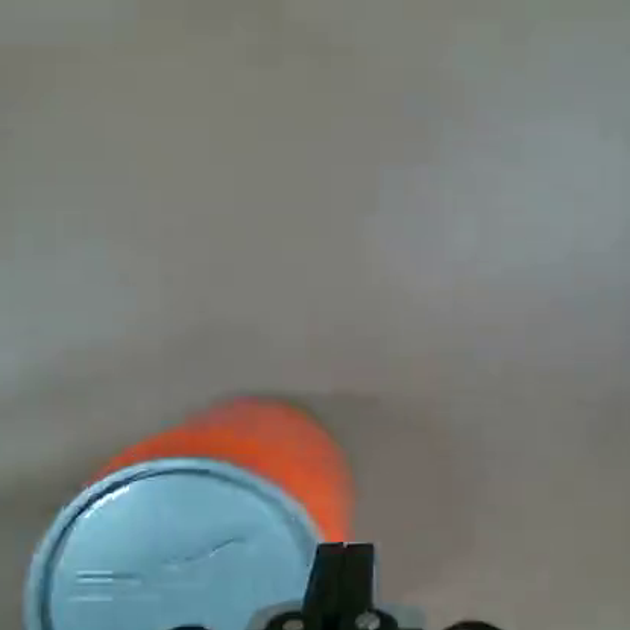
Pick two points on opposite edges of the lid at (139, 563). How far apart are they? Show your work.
Physical span ≈ 15.9 cm
Endpoints: (26, 589), (313, 525)
Apparent span = √((313 − 26)² + (589 − 525)²) = 294 px
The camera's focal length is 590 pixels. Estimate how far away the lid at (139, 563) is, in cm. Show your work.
Distance from the camera = focal length × physical span / apparent span = 590 × 15.9 / 294 = 31.9 cm
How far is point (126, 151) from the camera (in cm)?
49.5
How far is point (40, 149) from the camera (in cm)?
49.2
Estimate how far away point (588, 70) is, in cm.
51.1
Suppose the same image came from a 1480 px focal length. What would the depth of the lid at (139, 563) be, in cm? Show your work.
Distance from the camera = focal length × physical span / apparent span = 1480 × 15.9 / 294 = 80.0 cm
